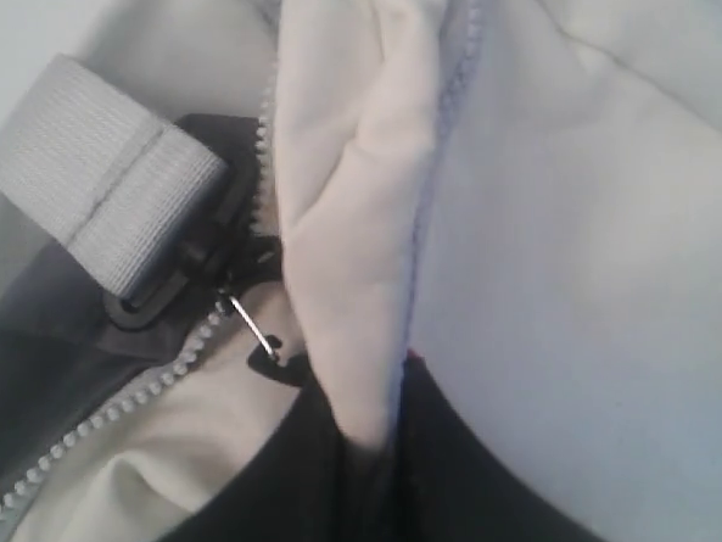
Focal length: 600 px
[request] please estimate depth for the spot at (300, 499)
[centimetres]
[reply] 7.2
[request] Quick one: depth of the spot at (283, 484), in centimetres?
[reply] 7.5
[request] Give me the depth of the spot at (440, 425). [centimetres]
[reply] 9.1
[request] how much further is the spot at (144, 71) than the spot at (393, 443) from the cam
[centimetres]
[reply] 9.0
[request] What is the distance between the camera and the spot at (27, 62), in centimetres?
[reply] 18.5
